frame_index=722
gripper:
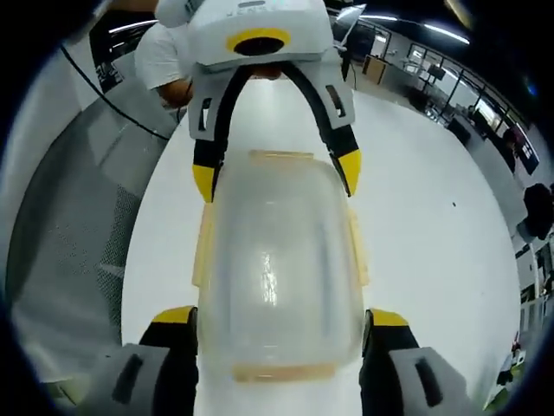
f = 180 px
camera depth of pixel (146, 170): 0.257 metres.
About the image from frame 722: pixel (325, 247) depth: 0.165 metres.
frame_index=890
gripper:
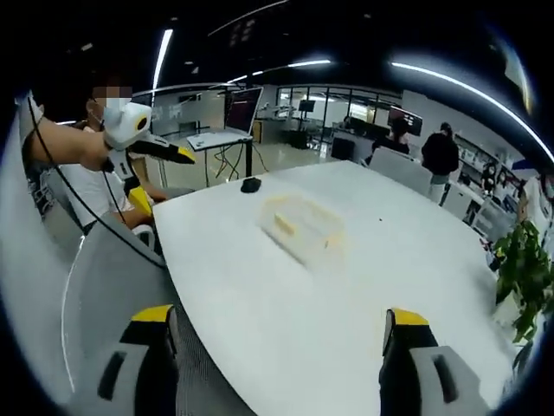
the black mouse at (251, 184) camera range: 0.627 metres.
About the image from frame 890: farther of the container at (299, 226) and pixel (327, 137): Pixel (327, 137).
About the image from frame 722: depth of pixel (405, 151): 0.321 metres.
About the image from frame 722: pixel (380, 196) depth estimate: 0.244 metres.
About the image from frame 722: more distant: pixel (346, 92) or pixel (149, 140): Pixel (149, 140).
